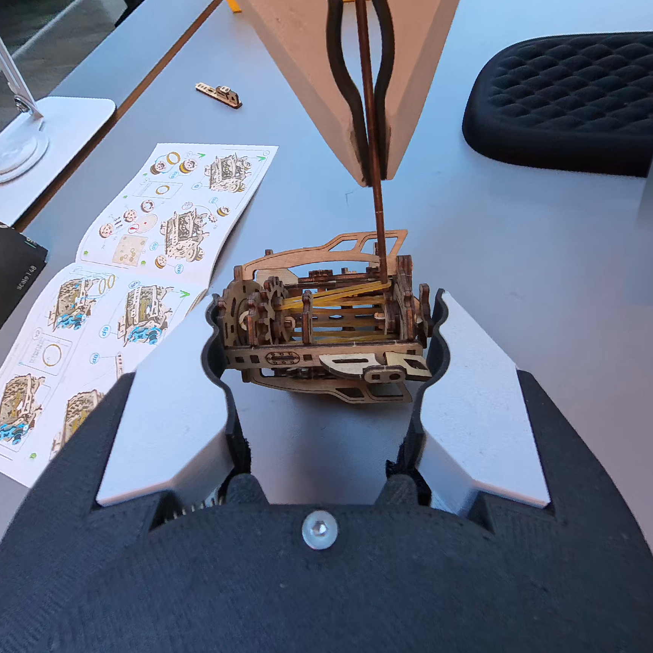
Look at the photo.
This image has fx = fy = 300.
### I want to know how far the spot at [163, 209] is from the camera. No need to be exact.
27 cm.

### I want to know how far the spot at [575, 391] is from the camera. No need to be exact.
15 cm.

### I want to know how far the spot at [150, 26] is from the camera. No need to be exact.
45 cm.

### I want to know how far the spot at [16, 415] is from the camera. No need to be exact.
22 cm.

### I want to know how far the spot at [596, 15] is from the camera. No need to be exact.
26 cm.

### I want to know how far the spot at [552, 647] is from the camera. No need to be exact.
4 cm.

